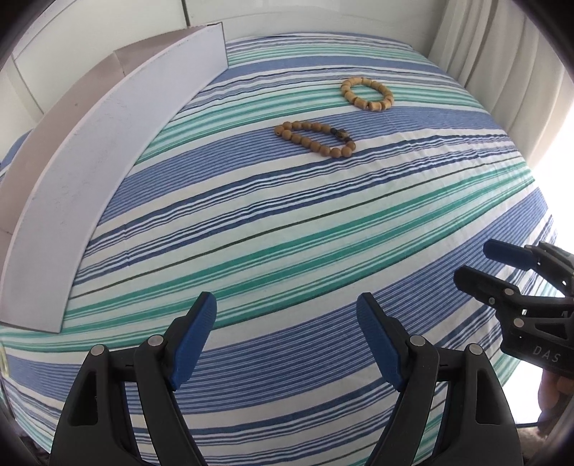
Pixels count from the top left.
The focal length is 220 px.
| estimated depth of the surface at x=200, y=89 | 27.3 cm |
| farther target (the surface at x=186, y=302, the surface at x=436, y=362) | the surface at x=186, y=302 |
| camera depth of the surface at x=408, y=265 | 17.2 cm |
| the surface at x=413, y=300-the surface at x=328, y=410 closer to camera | the surface at x=328, y=410 |
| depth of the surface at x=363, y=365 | 14.2 cm |
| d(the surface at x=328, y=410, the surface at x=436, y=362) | 11.7 cm |
